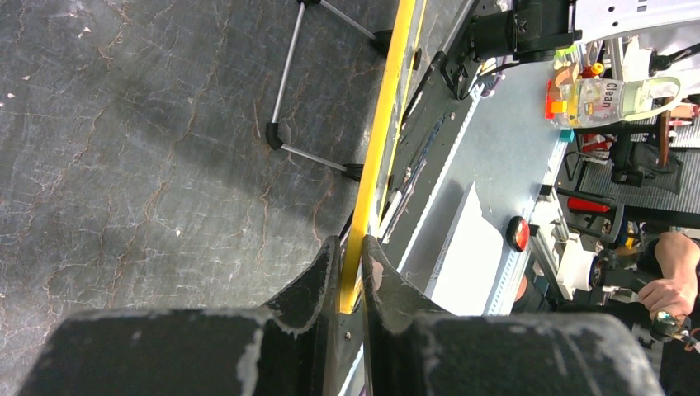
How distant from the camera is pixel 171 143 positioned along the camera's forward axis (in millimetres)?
275

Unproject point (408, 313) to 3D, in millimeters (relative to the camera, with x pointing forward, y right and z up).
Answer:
(75, 11, -24)

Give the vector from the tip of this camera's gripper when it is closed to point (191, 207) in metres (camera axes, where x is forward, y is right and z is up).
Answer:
(0.143, -0.133, 0.012)

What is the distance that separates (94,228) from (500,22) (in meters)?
0.536

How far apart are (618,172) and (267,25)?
3970 millimetres

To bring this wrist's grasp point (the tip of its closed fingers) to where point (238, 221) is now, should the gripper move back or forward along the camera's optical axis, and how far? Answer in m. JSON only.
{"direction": "forward", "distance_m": 0.174}

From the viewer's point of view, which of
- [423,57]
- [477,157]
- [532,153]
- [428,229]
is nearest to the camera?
[423,57]

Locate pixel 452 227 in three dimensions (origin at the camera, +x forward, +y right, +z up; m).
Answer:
(0.536, 0.147, -0.042)

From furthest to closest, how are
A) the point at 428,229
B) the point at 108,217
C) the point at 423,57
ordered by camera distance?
the point at 428,229, the point at 423,57, the point at 108,217

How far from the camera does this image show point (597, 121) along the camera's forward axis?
81.0 centimetres

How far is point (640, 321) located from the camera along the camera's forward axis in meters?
0.865

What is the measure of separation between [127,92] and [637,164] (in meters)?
3.965

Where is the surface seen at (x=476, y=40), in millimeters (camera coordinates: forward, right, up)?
(530, 182, 238)

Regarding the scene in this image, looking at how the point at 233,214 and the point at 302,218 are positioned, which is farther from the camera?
the point at 302,218

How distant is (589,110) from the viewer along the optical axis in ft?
2.622

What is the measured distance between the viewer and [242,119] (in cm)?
31.3

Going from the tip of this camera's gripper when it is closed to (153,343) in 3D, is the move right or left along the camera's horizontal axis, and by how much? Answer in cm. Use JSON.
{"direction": "left", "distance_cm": 1.7}

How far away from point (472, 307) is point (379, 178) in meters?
0.555

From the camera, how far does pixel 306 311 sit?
0.250 feet

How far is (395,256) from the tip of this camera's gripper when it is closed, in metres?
0.348

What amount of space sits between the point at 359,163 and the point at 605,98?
668 millimetres

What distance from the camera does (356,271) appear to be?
4.08 inches

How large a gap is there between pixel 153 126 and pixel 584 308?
44.14 inches

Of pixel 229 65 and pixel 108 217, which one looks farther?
pixel 229 65

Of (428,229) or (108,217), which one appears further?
(428,229)

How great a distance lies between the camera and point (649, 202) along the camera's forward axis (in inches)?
131.83

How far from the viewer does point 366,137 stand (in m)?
0.425
